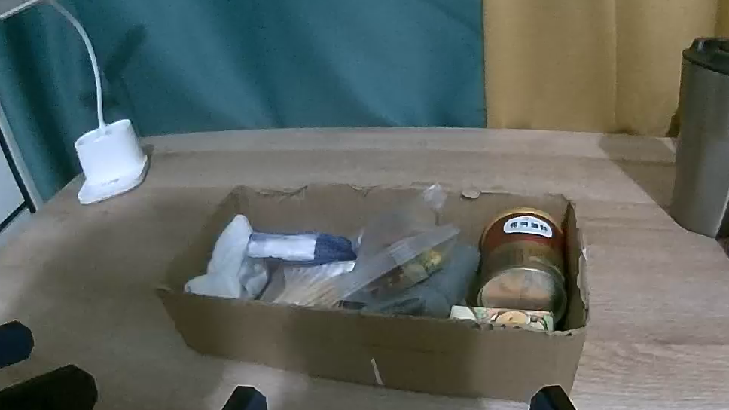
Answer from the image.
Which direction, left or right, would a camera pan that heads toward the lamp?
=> left
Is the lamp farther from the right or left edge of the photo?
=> right
